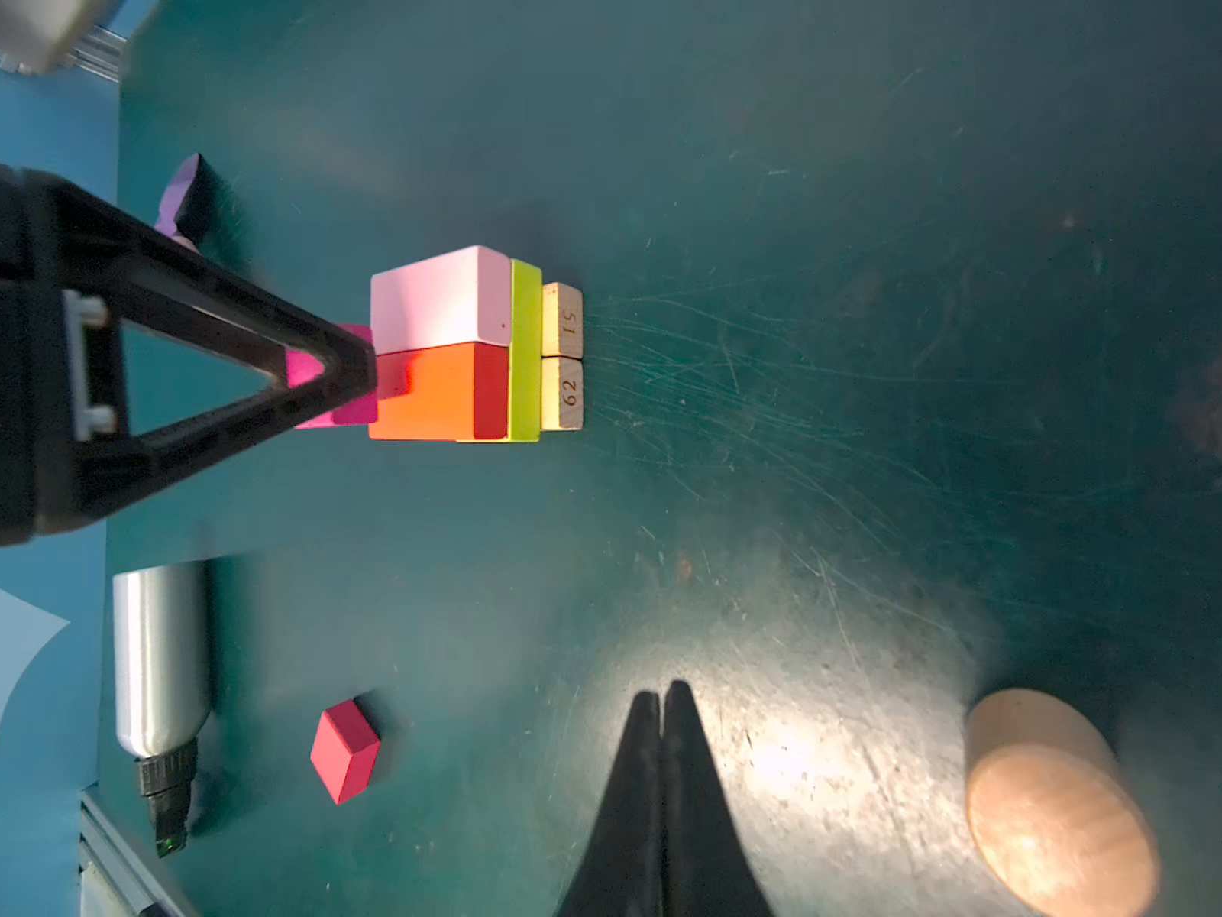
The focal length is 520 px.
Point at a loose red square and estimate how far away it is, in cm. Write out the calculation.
Pixel: (344, 750)
Opposite edges: (324, 713), (367, 787)
Span in the image = sqrt((367 - 324)^2 + (787 - 713)^2) = 86 px
Physical span: about 4.2 cm
Distance = focal length * physical span / span in the image = 520 * 4.2 / 86 = 25.4 cm
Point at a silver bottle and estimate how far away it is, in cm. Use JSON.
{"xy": [160, 659], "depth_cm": 34.1}
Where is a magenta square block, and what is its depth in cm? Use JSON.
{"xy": [360, 410], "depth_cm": 16.3}
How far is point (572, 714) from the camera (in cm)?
19.7
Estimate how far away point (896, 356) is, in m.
0.141
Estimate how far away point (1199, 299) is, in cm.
11.0
